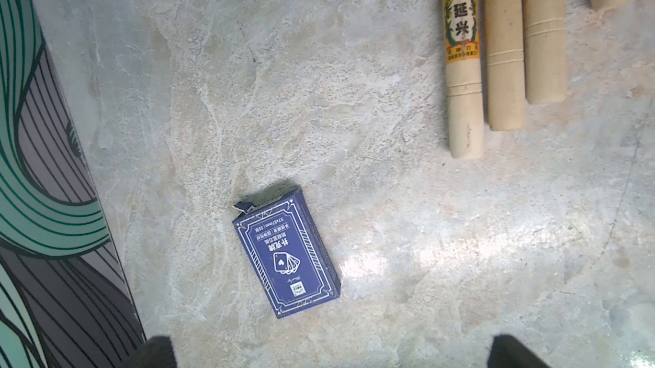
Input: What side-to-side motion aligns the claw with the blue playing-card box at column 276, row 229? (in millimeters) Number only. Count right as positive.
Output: -44
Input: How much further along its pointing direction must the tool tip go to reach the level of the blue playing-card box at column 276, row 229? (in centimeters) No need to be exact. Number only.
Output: 15
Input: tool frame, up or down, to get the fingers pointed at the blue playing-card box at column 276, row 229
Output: down
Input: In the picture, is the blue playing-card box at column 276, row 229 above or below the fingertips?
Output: above
